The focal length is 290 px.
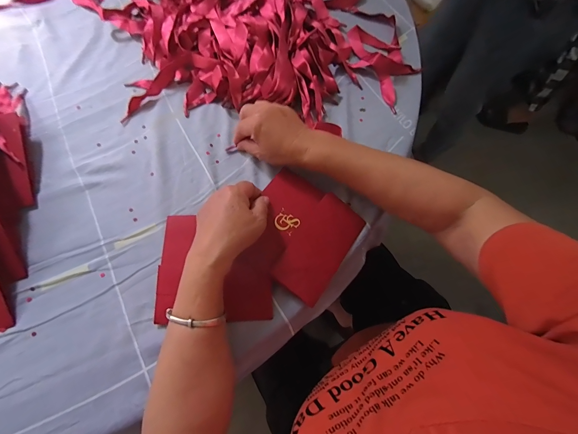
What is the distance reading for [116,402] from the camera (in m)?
0.318

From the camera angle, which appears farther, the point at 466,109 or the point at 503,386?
the point at 466,109

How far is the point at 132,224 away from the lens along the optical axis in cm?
39.9

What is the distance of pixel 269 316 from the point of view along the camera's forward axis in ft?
1.153

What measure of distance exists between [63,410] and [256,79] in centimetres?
48.9

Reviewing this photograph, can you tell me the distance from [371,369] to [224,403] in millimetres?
152

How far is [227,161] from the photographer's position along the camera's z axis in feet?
1.441

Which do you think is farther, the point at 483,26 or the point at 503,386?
the point at 483,26

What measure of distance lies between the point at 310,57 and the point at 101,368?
521 millimetres

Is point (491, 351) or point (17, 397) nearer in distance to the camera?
point (491, 351)

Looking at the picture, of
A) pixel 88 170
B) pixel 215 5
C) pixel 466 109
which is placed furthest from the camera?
pixel 466 109

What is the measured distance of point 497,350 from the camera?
0.228 m

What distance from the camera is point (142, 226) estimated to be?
1.305 ft

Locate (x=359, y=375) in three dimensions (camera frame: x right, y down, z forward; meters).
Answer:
(0.074, 0.167, 0.305)

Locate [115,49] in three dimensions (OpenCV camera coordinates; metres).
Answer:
(-0.322, -0.311, 0.536)

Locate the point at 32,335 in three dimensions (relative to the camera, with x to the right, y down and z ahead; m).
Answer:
(-0.302, 0.140, 0.342)

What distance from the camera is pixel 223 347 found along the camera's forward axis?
30.2 cm

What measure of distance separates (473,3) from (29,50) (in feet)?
3.531

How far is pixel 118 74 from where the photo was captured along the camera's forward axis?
1.683ft

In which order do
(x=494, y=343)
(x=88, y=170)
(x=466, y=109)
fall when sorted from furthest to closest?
(x=466, y=109) → (x=88, y=170) → (x=494, y=343)

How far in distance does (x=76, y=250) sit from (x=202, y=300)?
22.2 centimetres

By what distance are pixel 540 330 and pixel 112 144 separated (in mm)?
561

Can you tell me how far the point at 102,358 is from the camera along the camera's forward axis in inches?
13.13
